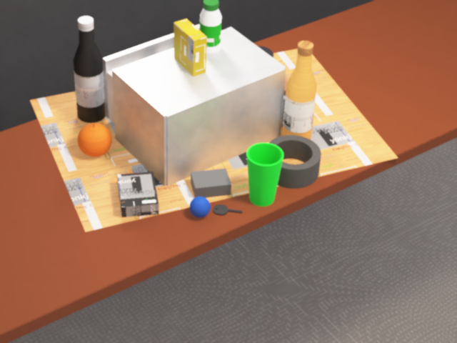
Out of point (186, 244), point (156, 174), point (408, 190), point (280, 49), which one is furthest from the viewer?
point (408, 190)

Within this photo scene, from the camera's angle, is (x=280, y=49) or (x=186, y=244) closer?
(x=186, y=244)

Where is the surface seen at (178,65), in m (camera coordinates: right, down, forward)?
(-0.099, -0.209, 1.982)

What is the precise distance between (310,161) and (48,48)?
771 mm

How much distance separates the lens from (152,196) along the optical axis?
74.48 inches

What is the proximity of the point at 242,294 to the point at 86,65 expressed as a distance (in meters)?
1.18

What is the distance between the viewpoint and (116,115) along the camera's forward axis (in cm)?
202.3

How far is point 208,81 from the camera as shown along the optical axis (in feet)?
6.38

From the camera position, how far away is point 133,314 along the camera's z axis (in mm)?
2914

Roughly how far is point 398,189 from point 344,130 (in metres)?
1.32

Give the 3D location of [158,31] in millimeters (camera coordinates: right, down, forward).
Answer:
(-178, -354, 2552)

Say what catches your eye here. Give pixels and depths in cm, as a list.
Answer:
- box (138,194): 189.5 cm
- key (223,210): 190.6 cm

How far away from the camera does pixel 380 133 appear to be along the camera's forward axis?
2.11 metres

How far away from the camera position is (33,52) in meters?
2.36

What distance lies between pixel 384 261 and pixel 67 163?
55.35 inches

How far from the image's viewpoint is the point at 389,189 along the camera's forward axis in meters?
3.38

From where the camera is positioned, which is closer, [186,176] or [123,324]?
[186,176]

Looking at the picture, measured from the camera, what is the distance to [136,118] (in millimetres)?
1953
